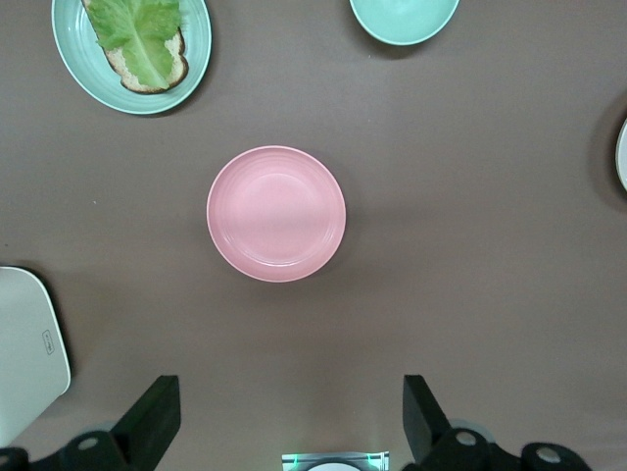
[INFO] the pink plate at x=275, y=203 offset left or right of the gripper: left by 5.0 cm
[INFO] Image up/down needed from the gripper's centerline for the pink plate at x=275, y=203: up
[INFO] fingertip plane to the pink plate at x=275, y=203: 40.0 cm
